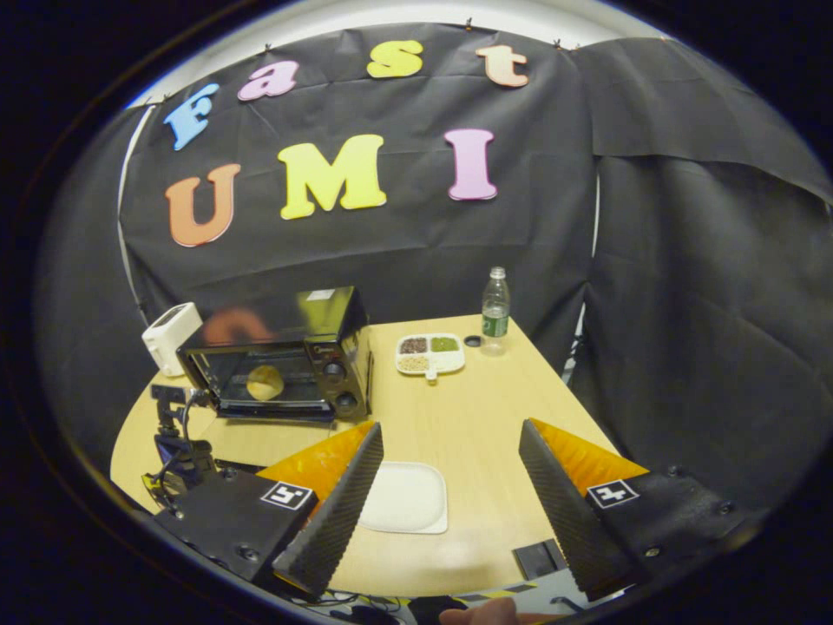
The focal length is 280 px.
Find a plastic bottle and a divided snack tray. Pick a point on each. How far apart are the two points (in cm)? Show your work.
Plastic bottle: at (494, 300), depth ≈ 57.9 cm
Divided snack tray: at (416, 345), depth ≈ 65.7 cm
Offset in the image plane ≈ 20.7 cm
Depth offset = 65.7 − 57.9 = 7.8 cm
Total distance = √(offset in the image plane² + depth offset²) = √(20.7² + 7.8²) = 22.1 cm
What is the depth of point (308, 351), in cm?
37.5
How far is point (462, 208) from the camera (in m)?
0.844
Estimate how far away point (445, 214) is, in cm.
84.5
